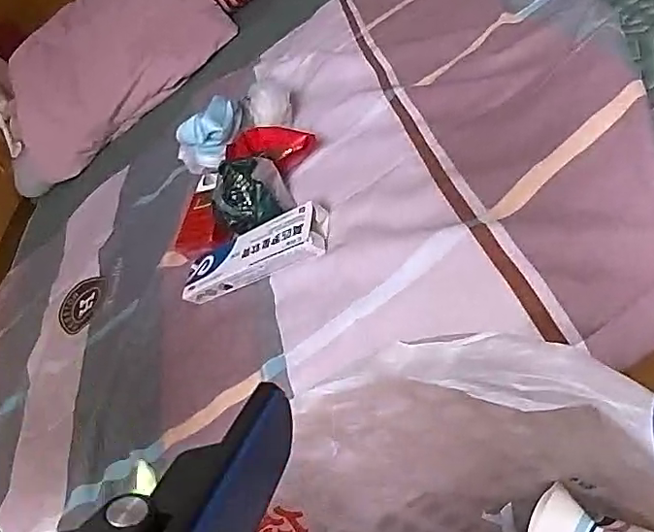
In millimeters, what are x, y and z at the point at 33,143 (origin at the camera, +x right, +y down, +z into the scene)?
(-617, -233, 1107)

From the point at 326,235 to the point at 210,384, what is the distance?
0.463ft

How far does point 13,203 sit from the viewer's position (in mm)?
1244

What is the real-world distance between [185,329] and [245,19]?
794mm

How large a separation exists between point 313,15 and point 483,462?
0.714 meters

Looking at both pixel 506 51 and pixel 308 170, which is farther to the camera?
pixel 308 170

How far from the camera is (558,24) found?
0.429m

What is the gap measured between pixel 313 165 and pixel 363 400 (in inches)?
11.71

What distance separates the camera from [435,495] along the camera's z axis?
31.3cm

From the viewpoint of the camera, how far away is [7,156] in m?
1.295

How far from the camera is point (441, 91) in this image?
0.478m

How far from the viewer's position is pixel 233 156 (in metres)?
0.520

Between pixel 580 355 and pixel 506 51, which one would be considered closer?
pixel 580 355

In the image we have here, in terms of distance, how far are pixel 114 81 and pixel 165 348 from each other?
75.8 cm

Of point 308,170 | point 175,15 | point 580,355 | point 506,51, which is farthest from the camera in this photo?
point 175,15

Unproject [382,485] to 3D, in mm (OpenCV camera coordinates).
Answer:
(26, 119, 309)

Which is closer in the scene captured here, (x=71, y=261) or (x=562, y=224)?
(x=562, y=224)

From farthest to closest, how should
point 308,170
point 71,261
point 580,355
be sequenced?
1. point 71,261
2. point 308,170
3. point 580,355

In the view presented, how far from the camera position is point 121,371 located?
1.725ft

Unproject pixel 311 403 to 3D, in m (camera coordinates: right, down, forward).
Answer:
(-0.009, 0.066, 0.285)

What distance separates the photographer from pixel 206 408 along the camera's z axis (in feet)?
1.363

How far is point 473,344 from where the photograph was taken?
0.229 m

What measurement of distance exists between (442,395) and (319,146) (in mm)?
347
